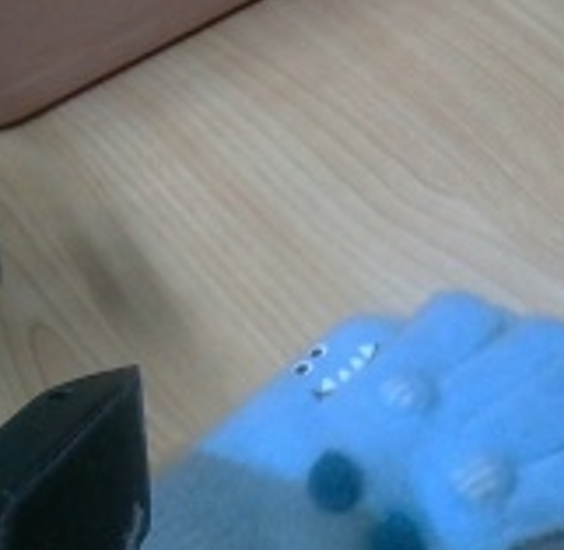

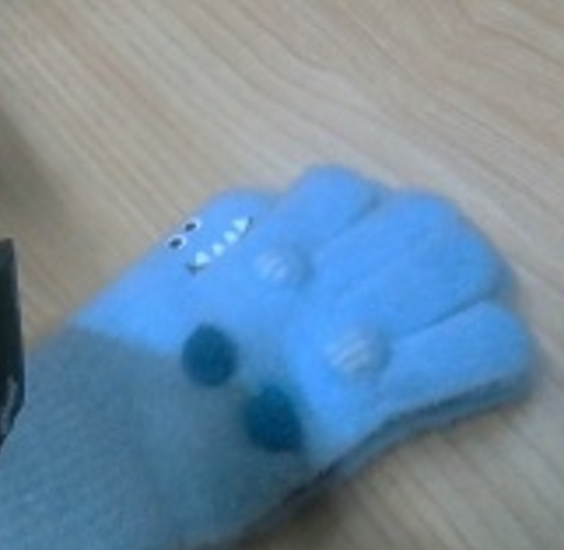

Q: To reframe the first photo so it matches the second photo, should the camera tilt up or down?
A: down
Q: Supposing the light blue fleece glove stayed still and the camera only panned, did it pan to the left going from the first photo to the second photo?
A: no
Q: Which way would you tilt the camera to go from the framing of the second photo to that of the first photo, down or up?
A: up
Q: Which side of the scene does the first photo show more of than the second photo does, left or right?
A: left
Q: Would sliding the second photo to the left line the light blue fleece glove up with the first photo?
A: no
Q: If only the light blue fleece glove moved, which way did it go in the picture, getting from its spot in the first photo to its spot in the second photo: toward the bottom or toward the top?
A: toward the top
